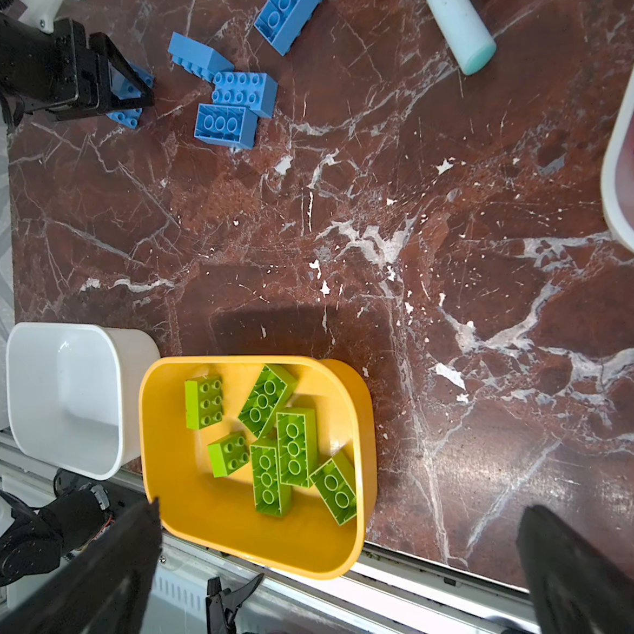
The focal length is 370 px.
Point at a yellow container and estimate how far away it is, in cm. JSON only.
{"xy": [299, 542], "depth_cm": 32.1}
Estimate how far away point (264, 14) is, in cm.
34.2
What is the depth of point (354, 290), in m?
0.334
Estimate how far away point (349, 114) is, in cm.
33.1
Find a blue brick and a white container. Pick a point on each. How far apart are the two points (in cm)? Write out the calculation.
Blue brick: at (226, 125), depth ≈ 36.5 cm
White container: at (75, 369), depth ≈ 53.1 cm
Gap across the image ≈ 36.7 cm
Depth gap = 53.1 - 36.5 = 16.6 cm
Distance = √(gap across the image² + depth gap²) = √(36.7² + 16.6²) = 40.3 cm
